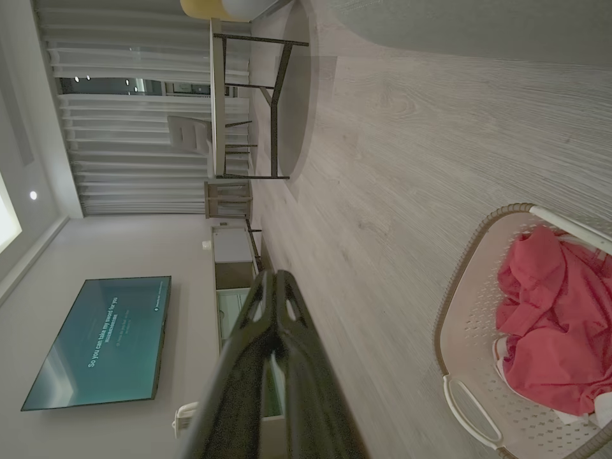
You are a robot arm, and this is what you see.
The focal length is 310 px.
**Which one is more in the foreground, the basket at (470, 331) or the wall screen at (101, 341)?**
the basket

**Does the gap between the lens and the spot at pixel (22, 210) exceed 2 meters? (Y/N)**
Y

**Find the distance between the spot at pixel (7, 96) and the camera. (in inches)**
approximately 121.1 inches

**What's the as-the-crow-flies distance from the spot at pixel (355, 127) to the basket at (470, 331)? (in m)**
approximately 0.782 meters

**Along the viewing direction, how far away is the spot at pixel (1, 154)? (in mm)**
approximately 2954 millimeters

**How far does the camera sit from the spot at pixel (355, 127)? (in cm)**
approximately 110.4 centimeters

